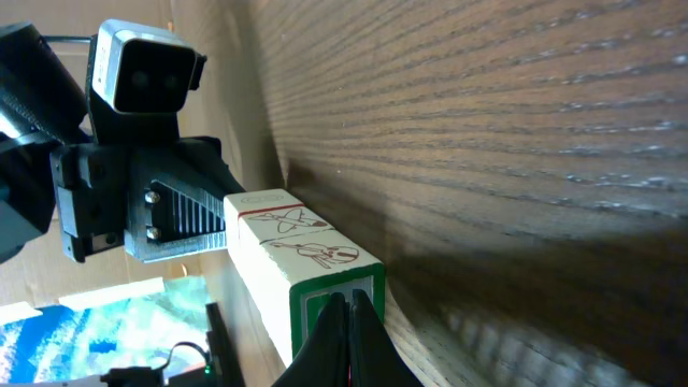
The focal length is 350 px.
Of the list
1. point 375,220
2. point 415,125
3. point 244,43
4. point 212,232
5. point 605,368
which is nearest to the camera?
point 605,368

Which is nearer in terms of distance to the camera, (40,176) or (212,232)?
(212,232)

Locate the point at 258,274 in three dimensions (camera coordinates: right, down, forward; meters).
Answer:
(-0.028, 0.028, 0.117)

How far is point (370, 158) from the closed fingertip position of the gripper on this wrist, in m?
0.046

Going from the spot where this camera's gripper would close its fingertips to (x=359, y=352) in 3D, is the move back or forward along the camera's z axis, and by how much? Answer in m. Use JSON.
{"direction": "back", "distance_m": 0.032}

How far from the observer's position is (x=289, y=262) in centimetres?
10.1

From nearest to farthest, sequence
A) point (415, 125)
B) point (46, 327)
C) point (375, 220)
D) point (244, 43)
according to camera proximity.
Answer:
point (415, 125)
point (375, 220)
point (244, 43)
point (46, 327)

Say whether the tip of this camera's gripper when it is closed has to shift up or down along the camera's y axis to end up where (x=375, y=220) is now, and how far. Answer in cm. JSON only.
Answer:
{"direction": "up", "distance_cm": 2.6}

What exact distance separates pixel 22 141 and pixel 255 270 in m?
0.200

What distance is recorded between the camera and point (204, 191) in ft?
0.587

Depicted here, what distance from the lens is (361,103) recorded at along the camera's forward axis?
0.334 ft

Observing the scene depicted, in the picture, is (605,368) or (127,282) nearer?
(605,368)

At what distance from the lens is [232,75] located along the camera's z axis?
0.264 meters

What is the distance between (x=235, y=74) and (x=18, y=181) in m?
0.163

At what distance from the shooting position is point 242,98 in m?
0.242

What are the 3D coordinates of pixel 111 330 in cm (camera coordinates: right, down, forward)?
(-61.2, 36.9, 92.1)

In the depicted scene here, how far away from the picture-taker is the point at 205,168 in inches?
7.77

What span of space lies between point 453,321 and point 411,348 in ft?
0.071

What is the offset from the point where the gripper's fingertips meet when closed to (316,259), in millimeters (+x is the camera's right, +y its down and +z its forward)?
(-7, -15, 7)

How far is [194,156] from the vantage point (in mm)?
201

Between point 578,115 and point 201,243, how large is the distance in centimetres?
18.1

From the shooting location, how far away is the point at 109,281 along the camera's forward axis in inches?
35.60

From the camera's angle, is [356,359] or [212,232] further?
[212,232]

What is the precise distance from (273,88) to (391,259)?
116 millimetres

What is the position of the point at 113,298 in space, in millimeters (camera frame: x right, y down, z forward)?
(-603, 282, 917)

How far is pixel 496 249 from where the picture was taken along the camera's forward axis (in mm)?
65

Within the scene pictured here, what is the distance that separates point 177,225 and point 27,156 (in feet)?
0.447
